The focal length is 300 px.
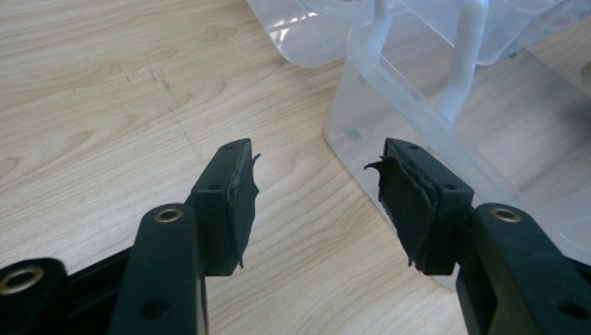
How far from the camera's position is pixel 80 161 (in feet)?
0.740

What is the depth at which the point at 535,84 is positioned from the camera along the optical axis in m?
0.339

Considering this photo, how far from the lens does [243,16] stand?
1.079ft

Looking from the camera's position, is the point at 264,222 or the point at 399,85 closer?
the point at 399,85

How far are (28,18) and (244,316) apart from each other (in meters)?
0.337

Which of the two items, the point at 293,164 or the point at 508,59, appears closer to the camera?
the point at 293,164

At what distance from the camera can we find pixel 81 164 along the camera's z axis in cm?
22.4

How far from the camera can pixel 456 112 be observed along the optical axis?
0.498 ft

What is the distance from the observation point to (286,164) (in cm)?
24.7

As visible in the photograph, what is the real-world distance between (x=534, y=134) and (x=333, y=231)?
0.781 ft

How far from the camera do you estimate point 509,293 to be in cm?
5.4

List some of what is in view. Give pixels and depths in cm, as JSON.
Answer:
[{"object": "tabletop", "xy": [105, 105], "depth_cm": 25.2}]

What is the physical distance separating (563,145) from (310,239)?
0.279 meters

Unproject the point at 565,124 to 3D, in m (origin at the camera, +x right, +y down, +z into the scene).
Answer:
(0.281, -0.045, 0.313)

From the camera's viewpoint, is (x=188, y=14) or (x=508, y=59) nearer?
(x=188, y=14)

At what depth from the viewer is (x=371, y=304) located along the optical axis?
20.3 cm

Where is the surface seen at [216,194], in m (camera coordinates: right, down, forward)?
(-0.020, 0.007, 0.077)

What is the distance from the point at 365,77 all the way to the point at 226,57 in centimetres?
17.0
